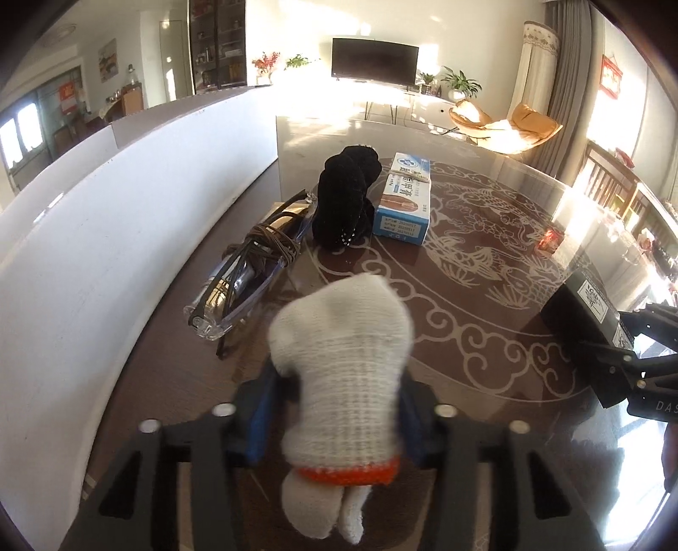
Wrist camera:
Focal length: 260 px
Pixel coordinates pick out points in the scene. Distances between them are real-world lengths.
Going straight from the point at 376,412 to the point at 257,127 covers twenty-seven centimetres.
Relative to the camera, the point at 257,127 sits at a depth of twenty-two centimetres.
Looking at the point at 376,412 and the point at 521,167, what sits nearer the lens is the point at 376,412.
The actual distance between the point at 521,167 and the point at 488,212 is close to thirty-three centimetres.
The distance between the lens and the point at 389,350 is nine centimetres.
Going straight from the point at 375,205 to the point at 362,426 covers twenty centimetres.
